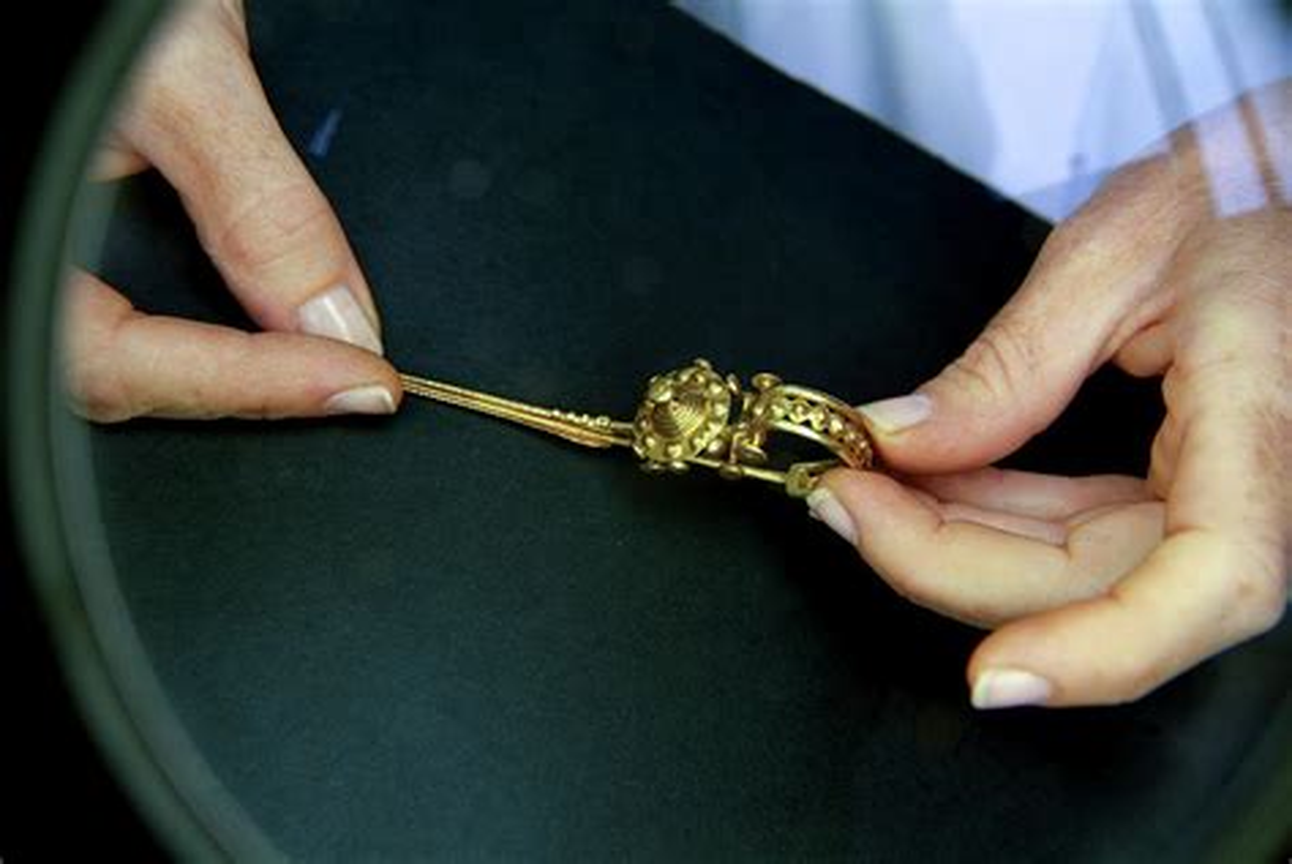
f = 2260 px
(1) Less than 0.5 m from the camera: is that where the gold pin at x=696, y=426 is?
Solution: Yes
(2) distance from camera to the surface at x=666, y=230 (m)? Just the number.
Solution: 0.357
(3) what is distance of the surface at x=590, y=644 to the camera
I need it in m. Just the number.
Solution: 0.328
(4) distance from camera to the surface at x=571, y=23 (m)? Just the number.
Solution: 0.363
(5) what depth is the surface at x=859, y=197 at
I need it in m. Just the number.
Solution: 0.353
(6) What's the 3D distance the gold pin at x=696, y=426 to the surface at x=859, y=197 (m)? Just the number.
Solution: 0.049
